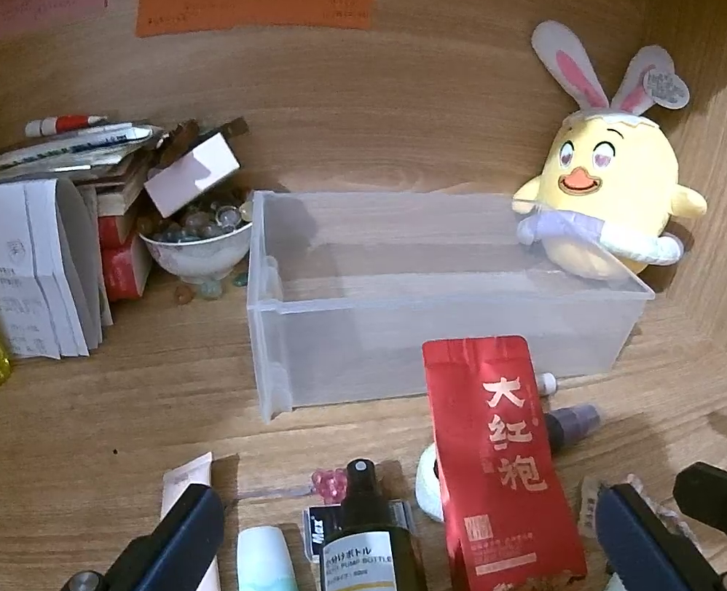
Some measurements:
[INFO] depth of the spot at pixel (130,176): 28.8 centimeters.
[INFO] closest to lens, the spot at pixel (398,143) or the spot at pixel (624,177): The spot at pixel (624,177).
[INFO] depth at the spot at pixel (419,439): 24.2 centimeters.
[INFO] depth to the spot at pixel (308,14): 34.5 centimeters.
